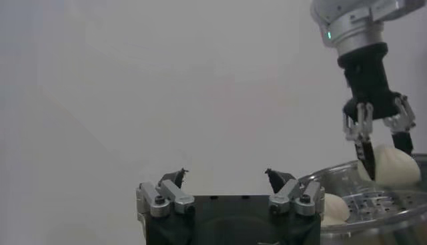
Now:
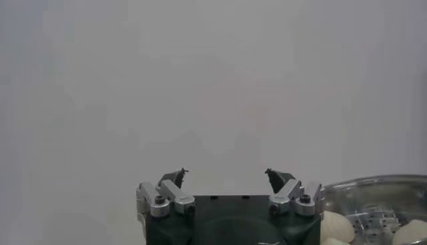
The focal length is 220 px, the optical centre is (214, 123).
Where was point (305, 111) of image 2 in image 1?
[302, 97]
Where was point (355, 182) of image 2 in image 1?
[350, 164]
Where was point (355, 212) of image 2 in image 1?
[351, 193]
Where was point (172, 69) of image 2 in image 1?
[167, 59]
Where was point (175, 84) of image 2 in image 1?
[171, 74]
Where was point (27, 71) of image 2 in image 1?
[20, 65]
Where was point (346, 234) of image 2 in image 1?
[342, 213]
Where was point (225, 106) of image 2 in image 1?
[221, 95]
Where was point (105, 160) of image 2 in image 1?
[104, 151]
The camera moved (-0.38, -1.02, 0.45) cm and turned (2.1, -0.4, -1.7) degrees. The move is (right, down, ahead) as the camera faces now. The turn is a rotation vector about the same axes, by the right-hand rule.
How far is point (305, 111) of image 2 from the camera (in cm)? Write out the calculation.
Same point in image 1: (302, 97)
Lens distortion: small
With the camera's turn undone = (302, 97) rotated by (-2.1, 0.4, 1.7) degrees = (304, 108)
Shift in y = 108 − 111 = -3 px, too small to triangulate
Depth by eye ≈ 72.6 cm
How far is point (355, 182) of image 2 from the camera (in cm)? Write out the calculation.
Same point in image 1: (350, 164)
Lens distortion: small
With the camera's turn undone = (350, 164) rotated by (-2.1, 0.4, 1.7) degrees = (352, 177)
Shift in y = 177 − 182 = -5 px, too small to triangulate
Depth by eye ≈ 47.2 cm
